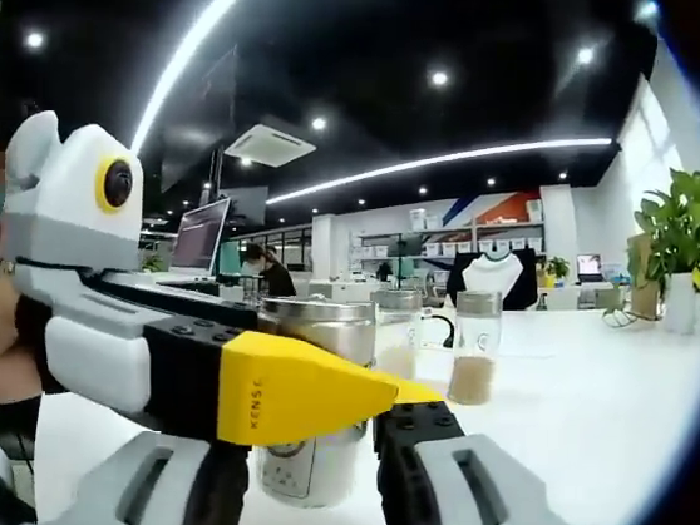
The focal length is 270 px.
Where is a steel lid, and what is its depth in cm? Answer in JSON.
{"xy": [297, 310], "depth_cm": 8.0}
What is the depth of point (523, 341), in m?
0.404
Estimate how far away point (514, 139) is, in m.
2.847
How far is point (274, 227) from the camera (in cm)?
605.1
